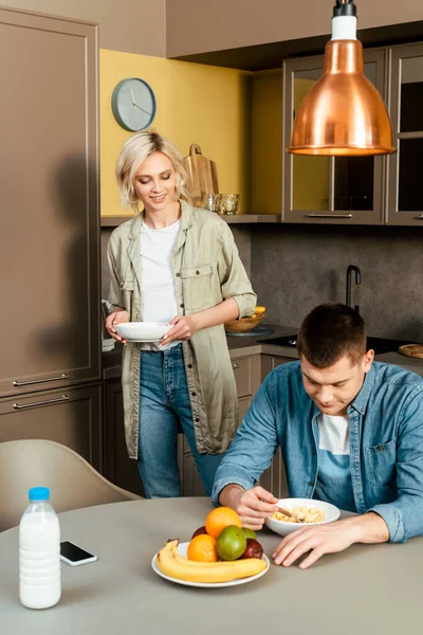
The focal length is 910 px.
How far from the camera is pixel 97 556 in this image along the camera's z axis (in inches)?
71.9

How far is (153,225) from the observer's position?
307 centimetres

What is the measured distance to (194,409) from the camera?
302cm

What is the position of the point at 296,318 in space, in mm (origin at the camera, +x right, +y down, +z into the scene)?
(446, 3, 4789)

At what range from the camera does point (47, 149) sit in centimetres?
332

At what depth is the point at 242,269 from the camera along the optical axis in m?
3.17

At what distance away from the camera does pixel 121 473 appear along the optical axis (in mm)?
3699

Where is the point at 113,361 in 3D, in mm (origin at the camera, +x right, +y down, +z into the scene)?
(-395, 177, 3688)

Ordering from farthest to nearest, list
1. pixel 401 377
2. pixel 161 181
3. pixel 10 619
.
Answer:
pixel 161 181 > pixel 401 377 > pixel 10 619

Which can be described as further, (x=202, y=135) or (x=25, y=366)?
(x=202, y=135)

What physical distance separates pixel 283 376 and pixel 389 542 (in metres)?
0.53

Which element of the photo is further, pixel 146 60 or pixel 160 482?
pixel 146 60

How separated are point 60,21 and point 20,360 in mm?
1232

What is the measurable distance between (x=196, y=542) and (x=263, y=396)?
62cm

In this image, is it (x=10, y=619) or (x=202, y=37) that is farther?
(x=202, y=37)

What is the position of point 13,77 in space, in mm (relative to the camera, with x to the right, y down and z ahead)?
(-690, -834, 3180)

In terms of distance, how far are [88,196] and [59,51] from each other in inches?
21.1

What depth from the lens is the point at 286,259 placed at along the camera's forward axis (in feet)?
15.8

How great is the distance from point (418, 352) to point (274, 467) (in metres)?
0.87

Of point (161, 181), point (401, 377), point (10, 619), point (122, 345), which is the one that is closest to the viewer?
point (10, 619)

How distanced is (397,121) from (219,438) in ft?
5.41

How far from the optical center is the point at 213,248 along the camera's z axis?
10.1ft

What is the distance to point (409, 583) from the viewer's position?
65.5 inches
